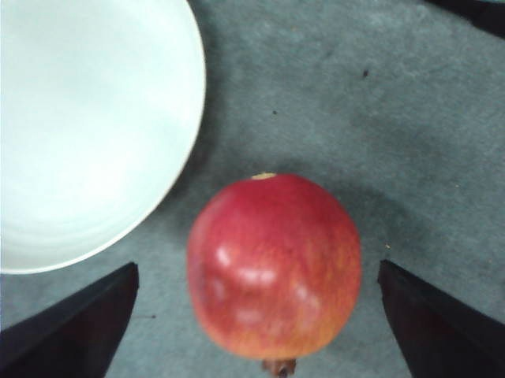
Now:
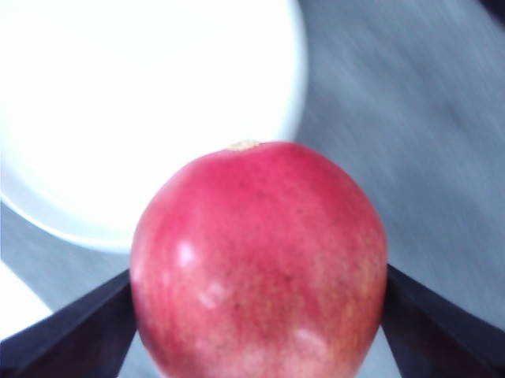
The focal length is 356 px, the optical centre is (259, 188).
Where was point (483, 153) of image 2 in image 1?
[400, 98]
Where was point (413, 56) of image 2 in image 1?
[310, 28]
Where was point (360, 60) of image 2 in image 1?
[263, 43]
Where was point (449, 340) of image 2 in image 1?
on the gripper
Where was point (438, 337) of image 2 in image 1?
on the gripper
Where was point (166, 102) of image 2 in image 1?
[91, 124]
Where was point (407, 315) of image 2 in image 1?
on the gripper
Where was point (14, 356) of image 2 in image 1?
on the gripper
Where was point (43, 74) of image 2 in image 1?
out of view
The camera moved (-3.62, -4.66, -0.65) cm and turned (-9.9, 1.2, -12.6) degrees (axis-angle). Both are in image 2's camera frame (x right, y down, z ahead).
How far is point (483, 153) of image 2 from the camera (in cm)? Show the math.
Same point in image 1: (400, 98)
Lens distortion: small
With the camera's turn undone = (400, 98) rotated by (9.9, -1.2, 12.6) degrees = (422, 65)
Disparity in y = 65 - 153 = -88 px
Pixels from centre = 65 - 188 = -123 px
Depth = (focal length · move down - pixels from centre · move ahead) / disparity = (356 · (-4.66) - (-123) · (-0.65)) / (-88) = (-1658.96 - 79.95) / (-88) = -1738.91 / (-88) = 19.8 cm
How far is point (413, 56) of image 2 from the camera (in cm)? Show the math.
Same point in image 1: (310, 28)
Lens distortion: small
With the camera's turn undone = (310, 28) rotated by (9.9, -1.2, 12.6) degrees = (351, -35)
Disparity in y = -35 - 56 = -91 px
Pixels from centre = -35 - 188 = -223 px
Depth = (focal length · move down - pixels from centre · move ahead) / disparity = (356 · (-4.66) - (-223) · (-0.65)) / (-91) = (-1658.96 - 144.95) / (-91) = -1803.91 / (-91) = 19.8 cm
